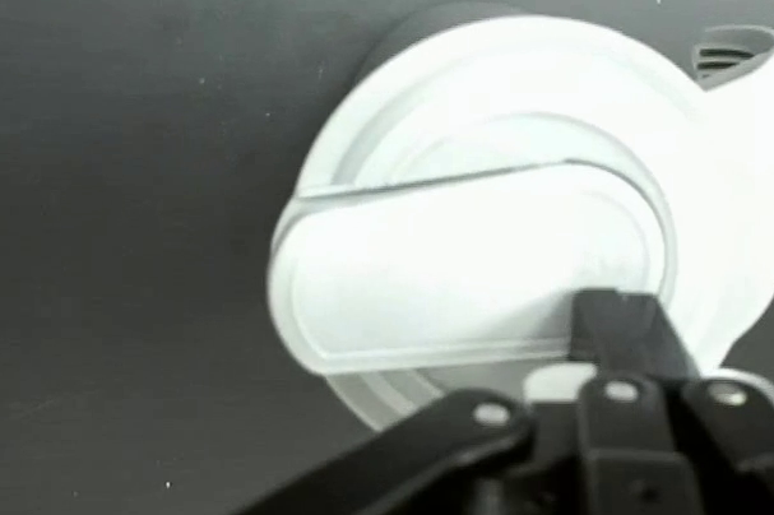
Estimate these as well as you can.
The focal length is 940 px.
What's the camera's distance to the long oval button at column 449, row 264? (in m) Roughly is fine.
~0.17 meters.
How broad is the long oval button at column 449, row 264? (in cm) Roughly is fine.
~3 centimeters.
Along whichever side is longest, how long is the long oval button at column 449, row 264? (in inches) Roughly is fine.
~3 inches.
